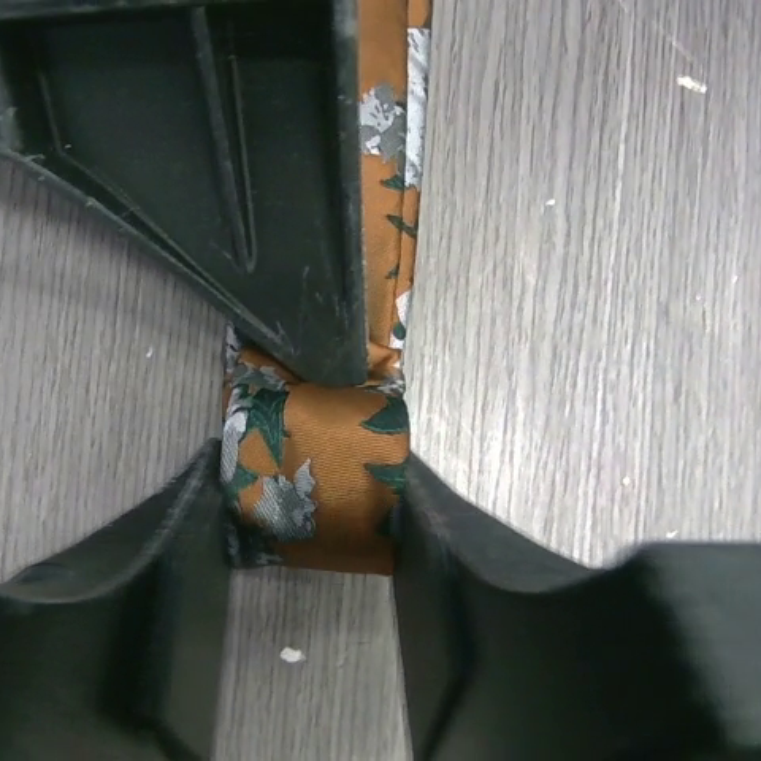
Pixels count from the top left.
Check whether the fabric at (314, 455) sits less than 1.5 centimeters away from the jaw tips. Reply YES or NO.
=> NO
